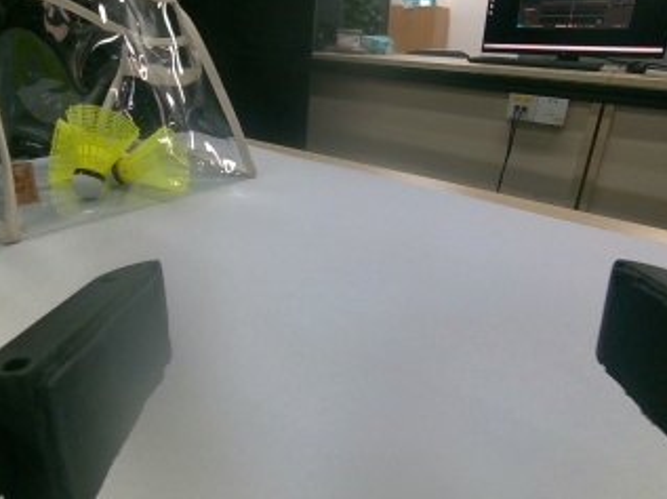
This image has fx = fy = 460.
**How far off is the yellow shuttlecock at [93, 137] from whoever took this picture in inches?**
16.4

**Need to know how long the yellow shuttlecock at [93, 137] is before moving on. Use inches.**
3.1

